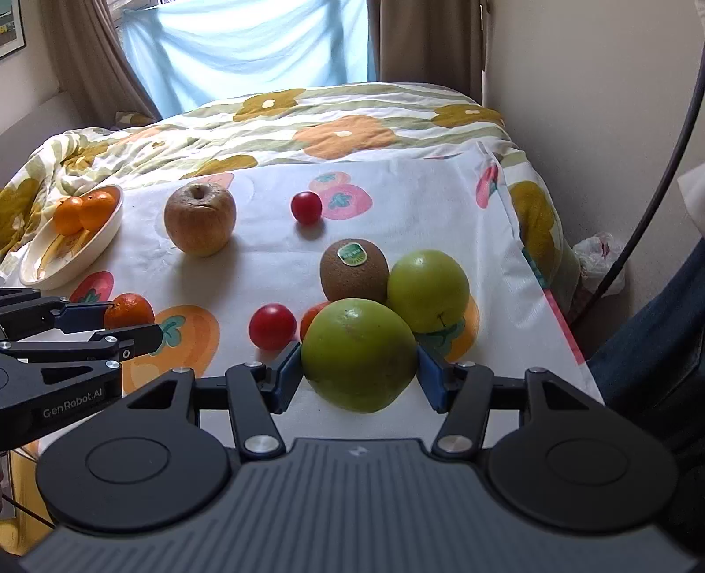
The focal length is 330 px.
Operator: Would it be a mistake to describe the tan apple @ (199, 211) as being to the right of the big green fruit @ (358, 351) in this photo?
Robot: Yes.
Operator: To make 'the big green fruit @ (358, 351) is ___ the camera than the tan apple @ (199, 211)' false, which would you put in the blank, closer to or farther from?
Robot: Farther from.
